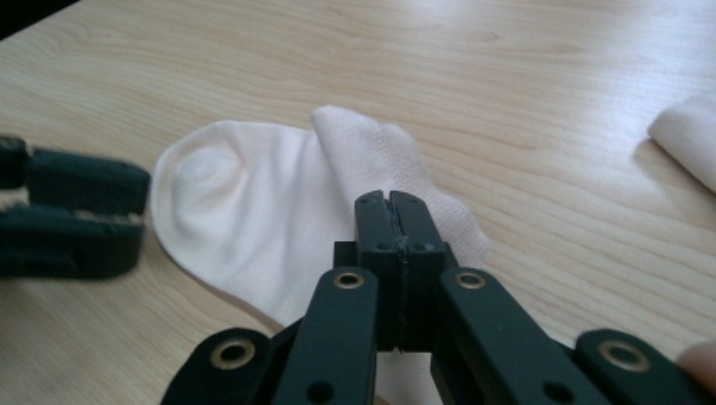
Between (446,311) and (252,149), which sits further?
(252,149)

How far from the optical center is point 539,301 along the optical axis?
132mm

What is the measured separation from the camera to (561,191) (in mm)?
160

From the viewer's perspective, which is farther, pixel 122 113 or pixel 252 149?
pixel 122 113

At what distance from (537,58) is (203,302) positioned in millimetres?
227

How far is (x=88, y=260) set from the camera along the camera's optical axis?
0.120 meters

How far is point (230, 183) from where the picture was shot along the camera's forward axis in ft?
0.597

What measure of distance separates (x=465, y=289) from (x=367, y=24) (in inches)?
10.00

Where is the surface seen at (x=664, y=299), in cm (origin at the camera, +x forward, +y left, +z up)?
(12.7, -10.7, -3.4)

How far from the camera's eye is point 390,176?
0.386 ft

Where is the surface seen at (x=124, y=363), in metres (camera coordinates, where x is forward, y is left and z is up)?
(0.138, 0.088, -0.061)

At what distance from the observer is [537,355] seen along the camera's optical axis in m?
0.052

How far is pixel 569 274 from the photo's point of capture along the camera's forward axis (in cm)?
13.7

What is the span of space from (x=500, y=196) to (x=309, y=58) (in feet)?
0.544

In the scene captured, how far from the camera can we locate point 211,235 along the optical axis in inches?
6.50

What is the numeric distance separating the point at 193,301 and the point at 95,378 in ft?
0.138

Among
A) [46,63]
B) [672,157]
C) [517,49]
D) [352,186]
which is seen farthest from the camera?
[46,63]
